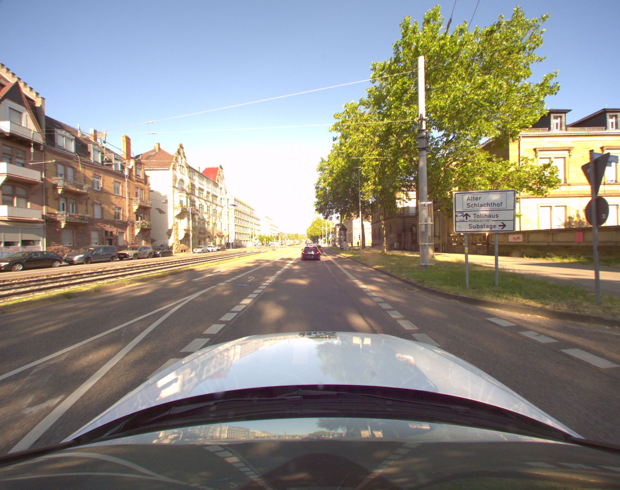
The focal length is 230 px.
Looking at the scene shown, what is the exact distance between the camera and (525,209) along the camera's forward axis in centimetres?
1840

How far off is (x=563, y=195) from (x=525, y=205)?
300 cm

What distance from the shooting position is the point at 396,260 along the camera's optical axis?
678 inches

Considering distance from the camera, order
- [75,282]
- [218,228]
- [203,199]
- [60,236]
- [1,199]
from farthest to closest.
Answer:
[218,228] → [203,199] → [60,236] → [1,199] → [75,282]

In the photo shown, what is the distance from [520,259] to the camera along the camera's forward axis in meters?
13.5

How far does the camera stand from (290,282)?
9350 mm

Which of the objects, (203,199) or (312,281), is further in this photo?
(203,199)

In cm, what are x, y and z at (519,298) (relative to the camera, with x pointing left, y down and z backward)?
(-485, 129, -549)

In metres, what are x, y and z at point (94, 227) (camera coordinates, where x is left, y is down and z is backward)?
(26.78, -1.91, -28.21)

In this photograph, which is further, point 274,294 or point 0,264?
point 0,264

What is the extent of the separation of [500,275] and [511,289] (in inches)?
116

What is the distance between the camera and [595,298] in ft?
15.4

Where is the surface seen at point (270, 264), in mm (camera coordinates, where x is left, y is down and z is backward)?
(3433, 1593, -18113)

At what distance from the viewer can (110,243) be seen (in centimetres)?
3064

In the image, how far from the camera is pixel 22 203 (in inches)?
842

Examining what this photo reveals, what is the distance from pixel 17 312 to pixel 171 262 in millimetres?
19087

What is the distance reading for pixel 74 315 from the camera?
5.16 m

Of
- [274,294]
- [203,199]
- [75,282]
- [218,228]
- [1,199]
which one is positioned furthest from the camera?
[218,228]

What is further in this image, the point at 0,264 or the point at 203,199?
the point at 203,199

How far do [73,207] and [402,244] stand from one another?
41.9 m

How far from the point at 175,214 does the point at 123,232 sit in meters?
12.1

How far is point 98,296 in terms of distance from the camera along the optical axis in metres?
7.02

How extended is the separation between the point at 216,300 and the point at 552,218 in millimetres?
25083
